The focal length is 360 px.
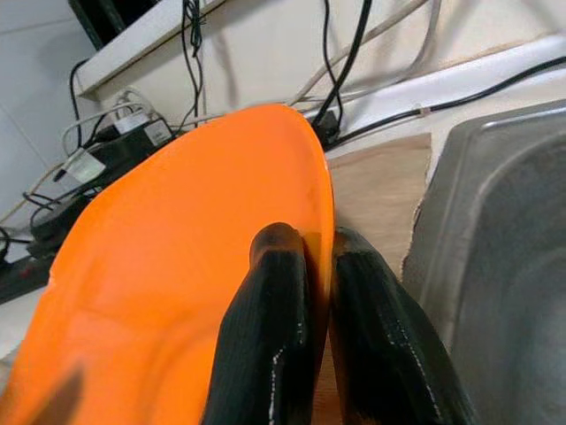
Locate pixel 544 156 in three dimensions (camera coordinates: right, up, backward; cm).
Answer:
(18.5, 3.6, -24.8)

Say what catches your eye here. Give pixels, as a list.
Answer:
- plate (177, 265)

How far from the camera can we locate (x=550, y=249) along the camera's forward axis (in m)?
0.26

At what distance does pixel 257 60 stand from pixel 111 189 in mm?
287

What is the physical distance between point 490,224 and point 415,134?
15.0cm

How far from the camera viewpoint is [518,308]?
23.3 cm

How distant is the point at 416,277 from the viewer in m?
0.19

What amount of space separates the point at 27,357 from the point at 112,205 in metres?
0.11

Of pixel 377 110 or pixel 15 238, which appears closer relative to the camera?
pixel 377 110

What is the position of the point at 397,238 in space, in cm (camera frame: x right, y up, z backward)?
(7.0, -2.0, -21.7)

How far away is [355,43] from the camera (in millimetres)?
326

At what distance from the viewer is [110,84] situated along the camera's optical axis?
0.66 m

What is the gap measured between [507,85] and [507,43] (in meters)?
0.04

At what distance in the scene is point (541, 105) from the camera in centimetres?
28.4

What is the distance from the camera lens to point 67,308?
23.8 cm

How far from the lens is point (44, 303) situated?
0.24 metres

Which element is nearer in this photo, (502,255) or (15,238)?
(502,255)

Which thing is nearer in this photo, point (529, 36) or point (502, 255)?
point (502, 255)
